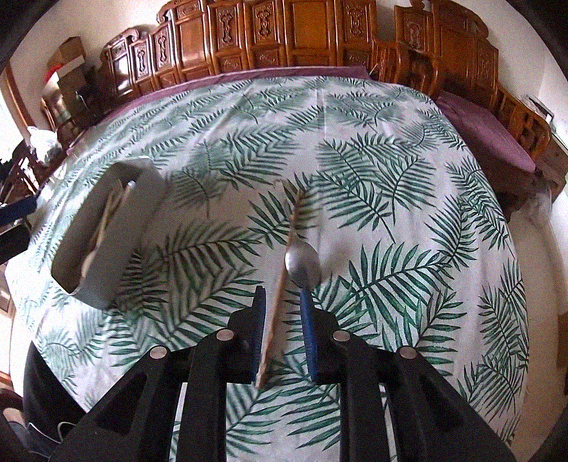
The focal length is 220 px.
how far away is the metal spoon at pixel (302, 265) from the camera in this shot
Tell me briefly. About 18.8 cm from the camera.
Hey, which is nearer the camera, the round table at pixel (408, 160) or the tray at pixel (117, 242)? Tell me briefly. The tray.
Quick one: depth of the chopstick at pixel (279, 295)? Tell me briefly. 18.9 cm from the camera.
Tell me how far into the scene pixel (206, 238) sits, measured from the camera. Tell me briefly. About 22.9 cm from the camera.
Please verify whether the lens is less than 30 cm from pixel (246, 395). Yes.
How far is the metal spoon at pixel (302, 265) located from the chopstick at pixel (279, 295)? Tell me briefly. 3.4 cm or so.
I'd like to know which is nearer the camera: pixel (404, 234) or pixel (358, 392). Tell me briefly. Pixel (358, 392) is closer to the camera.
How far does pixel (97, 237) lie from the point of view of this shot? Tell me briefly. 24.2 cm from the camera.
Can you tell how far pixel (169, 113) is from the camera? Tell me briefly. Somewhere near 45.8 cm.
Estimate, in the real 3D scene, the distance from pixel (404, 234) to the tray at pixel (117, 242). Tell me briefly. Approximately 32.2 cm.
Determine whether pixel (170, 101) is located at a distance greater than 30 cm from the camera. Yes.
